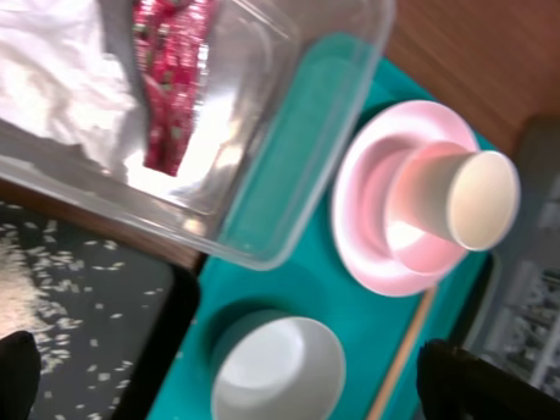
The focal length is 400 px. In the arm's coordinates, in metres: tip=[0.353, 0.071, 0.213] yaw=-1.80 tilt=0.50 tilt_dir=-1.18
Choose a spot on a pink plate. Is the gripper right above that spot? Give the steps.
Pink plate: pixel (417, 122)
Spot straight below the gripper: (109, 212)
Error right in the image: about 0.283 m
Error up in the image: about 0.072 m
Image right, in the arm's axes = (cos(yaw), sin(yaw)) = (cos(-1.80), sin(-1.80)) = (-0.227, -0.974)
Image up, in the arm's axes = (-sin(yaw), cos(yaw)) = (0.974, -0.227)
Move = error right * image right + error up * image up = 0.283 * (-0.227, -0.974) + 0.072 * (0.974, -0.227) = (0.006, -0.292) m
New position = tip + move = (0.353, 0.071) + (0.006, -0.292) = (0.359, -0.221) m
Distance to move = sqrt(0.006^2 + (-0.292)^2) = 0.292 m
Lined up (within 0.02 m)? 0.292 >= 0.02, so no
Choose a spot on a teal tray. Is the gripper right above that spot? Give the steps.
Teal tray: pixel (309, 287)
Spot straight below the gripper: (109, 212)
Error right in the image: about 0.176 m
Error up in the image: about -0.081 m
Image right, in the arm's axes = (cos(yaw), sin(yaw)) = (cos(-1.80), sin(-1.80)) = (-0.227, -0.974)
Image up, in the arm's axes = (-sin(yaw), cos(yaw)) = (0.974, -0.227)
Move = error right * image right + error up * image up = 0.176 * (-0.227, -0.974) + (-0.081) * (0.974, -0.227) = (-0.119, -0.153) m
New position = tip + move = (0.353, 0.071) + (-0.119, -0.153) = (0.234, -0.082) m
Distance to move = sqrt((-0.119)^2 + (-0.153)^2) = 0.194 m
Lined up (within 0.02 m)? 0.194 >= 0.02, so no
